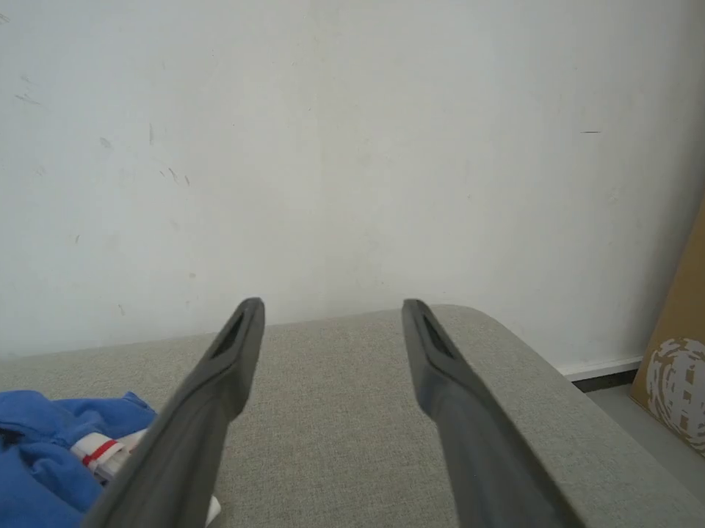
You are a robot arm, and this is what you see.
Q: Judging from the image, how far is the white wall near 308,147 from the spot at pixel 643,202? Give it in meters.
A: 0.614 meters
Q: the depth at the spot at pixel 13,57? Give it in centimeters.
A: 42.2 centimeters
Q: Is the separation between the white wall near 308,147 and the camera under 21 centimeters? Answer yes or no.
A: No
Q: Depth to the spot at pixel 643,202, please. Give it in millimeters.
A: 674 millimeters
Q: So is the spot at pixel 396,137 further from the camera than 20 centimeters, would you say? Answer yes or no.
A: Yes
